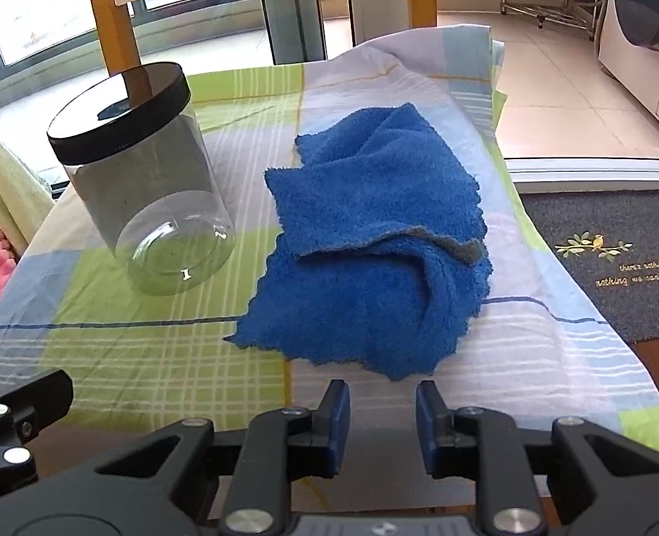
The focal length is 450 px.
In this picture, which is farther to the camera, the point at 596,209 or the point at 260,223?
the point at 596,209

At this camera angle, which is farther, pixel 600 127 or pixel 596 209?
pixel 600 127

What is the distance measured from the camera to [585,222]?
854 mm

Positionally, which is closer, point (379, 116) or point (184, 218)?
point (184, 218)

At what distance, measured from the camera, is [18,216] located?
22.38 inches

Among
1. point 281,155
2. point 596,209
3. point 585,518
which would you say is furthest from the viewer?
point 596,209

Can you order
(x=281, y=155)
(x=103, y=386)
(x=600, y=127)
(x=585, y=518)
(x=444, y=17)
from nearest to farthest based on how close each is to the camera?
(x=585, y=518) < (x=103, y=386) < (x=281, y=155) < (x=600, y=127) < (x=444, y=17)

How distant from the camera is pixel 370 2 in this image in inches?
26.16

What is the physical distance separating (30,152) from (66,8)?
1.00 metres

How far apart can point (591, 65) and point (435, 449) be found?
74.33 inches

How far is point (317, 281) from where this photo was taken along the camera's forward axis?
0.860ft

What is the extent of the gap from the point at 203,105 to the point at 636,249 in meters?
0.84

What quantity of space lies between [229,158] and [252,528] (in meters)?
0.36

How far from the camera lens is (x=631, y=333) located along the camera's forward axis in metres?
0.67

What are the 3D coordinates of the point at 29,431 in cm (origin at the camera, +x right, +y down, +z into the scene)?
(-10.0, 5.1, 11.9)

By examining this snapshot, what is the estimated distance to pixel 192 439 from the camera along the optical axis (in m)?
0.08

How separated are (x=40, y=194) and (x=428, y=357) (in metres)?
0.66

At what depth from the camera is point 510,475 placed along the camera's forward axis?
6.4 cm

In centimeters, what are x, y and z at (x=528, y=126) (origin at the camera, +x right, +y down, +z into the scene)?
(56.4, -41.3, 118.7)

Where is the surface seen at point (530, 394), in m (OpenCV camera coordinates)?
(0.098, 0.062, 0.203)

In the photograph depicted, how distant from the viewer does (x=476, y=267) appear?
24.0 cm

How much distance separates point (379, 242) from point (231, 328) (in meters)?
0.10

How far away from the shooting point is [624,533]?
4.4 cm
